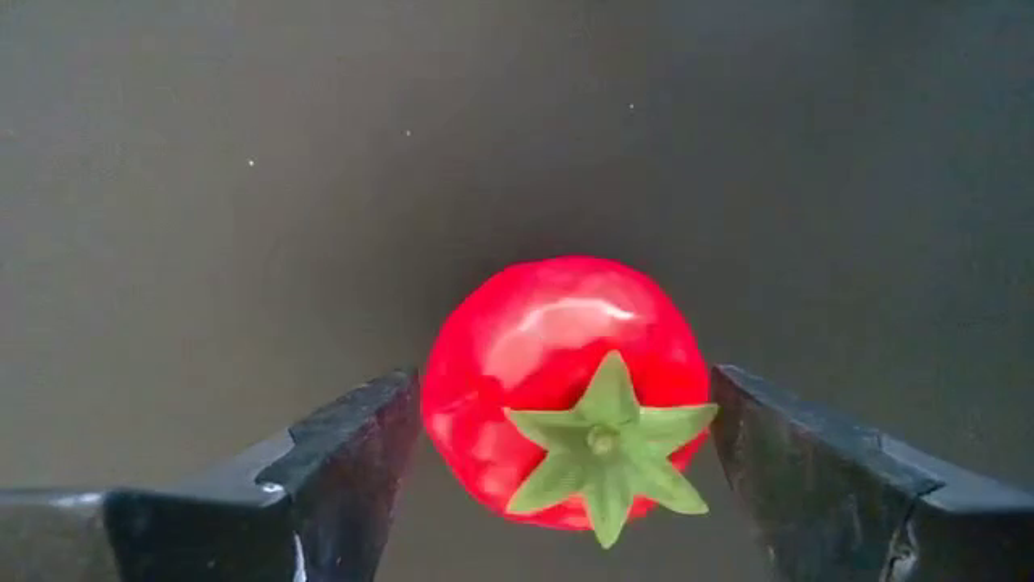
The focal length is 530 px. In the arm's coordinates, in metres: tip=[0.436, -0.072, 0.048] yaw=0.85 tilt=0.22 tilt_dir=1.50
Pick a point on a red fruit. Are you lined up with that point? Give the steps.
Red fruit: pixel (564, 388)
Where the gripper would land: (570, 388)
Gap right in the picture ~ -0.003 m
Gap up in the picture ~ 0.003 m
Picture right, in the arm's axes = (cos(yaw), sin(yaw)) = (cos(0.85), sin(0.85)) = (0.660, 0.751)
Picture up, in the arm's axes = (-sin(yaw), cos(yaw)) = (-0.751, 0.660)
Move = gap right * picture right + gap up * picture up = -0.003 * (0.660, 0.751) + 0.003 * (-0.751, 0.660) = (-0.004, 0.000) m
Goal = tip + move = (0.436, -0.072) + (-0.004, 0.000) = (0.432, -0.072) m
Distance to move = sqrt((-0.004)**2 + 0.000**2) = 0.004 m
Lined up (within 0.02 m)? 0.004 < 0.02, so yes
